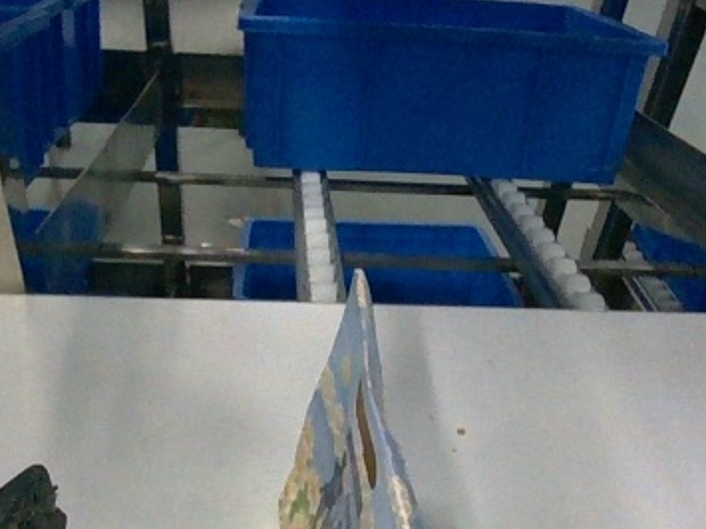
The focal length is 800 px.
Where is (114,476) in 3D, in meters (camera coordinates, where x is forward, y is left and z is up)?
(0.408, 0.126, -0.112)

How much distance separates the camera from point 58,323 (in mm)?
497

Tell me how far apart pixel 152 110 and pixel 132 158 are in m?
0.13

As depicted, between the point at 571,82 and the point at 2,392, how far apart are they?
0.71m

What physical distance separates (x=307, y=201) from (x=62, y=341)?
1.347 feet

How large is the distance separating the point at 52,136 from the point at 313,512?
695mm

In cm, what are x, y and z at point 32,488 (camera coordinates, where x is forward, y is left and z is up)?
(8.9, 3.7, -2.6)

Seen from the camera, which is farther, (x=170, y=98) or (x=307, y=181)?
(x=170, y=98)

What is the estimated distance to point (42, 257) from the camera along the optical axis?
0.59 metres

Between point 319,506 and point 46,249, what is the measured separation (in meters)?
0.36

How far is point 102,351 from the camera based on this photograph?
482 millimetres

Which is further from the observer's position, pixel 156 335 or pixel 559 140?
pixel 559 140

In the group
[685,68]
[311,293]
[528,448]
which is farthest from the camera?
[685,68]

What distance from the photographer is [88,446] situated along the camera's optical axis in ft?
1.39

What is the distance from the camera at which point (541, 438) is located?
0.46 meters

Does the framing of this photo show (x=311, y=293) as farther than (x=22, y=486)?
Yes

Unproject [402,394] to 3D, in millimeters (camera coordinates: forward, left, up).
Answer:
(474, -30, -78)

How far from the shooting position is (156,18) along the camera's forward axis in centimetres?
110.1

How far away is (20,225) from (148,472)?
194 millimetres

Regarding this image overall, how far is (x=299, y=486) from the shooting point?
1.189 feet

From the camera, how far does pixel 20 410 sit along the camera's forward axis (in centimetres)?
43.9

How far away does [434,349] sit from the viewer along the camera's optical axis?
0.51m

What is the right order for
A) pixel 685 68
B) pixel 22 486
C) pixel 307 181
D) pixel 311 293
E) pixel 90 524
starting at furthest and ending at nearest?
pixel 685 68 > pixel 307 181 > pixel 311 293 > pixel 90 524 > pixel 22 486
